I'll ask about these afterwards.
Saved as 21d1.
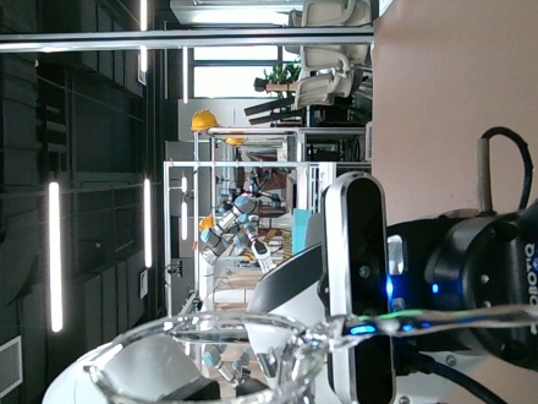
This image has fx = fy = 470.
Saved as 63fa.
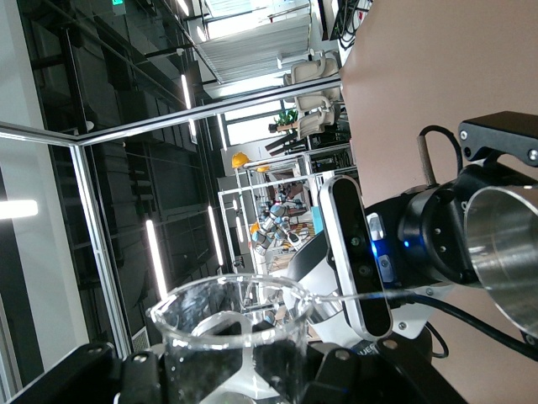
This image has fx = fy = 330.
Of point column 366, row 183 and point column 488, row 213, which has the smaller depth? point column 488, row 213
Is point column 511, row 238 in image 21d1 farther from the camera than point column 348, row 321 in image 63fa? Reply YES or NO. NO
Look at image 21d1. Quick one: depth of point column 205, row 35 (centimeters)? 134 cm
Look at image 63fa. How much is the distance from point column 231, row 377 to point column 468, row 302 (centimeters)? 63 cm
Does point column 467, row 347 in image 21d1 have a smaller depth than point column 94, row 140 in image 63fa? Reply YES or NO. YES
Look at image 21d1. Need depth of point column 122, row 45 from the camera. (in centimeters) 134 cm
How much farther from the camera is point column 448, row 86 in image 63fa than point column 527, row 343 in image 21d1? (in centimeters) 31 cm
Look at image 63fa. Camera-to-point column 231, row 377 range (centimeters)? 10 cm
